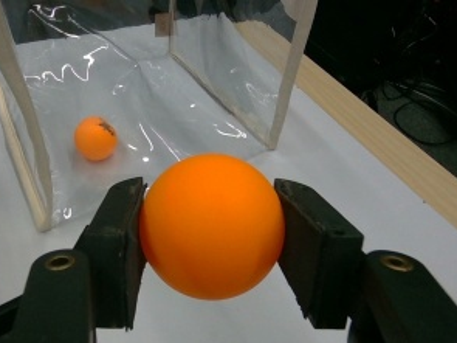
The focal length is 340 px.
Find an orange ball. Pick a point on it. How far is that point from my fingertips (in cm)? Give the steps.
Where the fingertips would meet: at (207, 205), depth ≈ 11.2 cm
Orange ball: at (95, 134), depth ≈ 30.4 cm
Ahead = object depth − fingertip depth = 30.4 − 11.2 = 19.2 cm
Right of the fingertips ≈ -8.6 cm
Down from the fingertips ≈ -5.3 cm
Distance = √(ahead² + right² + down²) = √(19.2² + (-8.6)² + (-5.3)²) = 21.7 cm
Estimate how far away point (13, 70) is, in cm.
16.6
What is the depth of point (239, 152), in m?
0.35
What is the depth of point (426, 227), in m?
0.32
